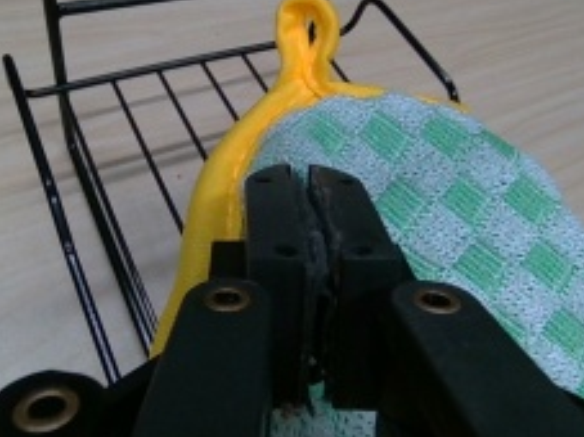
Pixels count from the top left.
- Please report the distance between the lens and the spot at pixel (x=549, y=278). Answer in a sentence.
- The spot at pixel (x=549, y=278) lies at roughly 13.1cm from the camera.
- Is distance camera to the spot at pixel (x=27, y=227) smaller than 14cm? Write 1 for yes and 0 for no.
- 0
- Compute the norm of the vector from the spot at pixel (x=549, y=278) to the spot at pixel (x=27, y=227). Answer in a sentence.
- As the crow flies, the spot at pixel (x=549, y=278) to the spot at pixel (x=27, y=227) is 16.8cm.
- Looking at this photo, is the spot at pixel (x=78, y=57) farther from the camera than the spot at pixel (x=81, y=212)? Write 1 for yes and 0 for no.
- 1
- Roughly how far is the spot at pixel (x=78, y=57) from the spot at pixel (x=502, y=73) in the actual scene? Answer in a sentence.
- distance from the spot at pixel (x=78, y=57) to the spot at pixel (x=502, y=73) is roughly 21.8cm
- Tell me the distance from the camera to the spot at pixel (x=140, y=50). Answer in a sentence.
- The spot at pixel (x=140, y=50) appears at a camera distance of 25.7cm.
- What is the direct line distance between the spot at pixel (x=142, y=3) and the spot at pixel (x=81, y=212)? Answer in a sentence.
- The straight-line distance between the spot at pixel (x=142, y=3) and the spot at pixel (x=81, y=212) is 8.0cm.
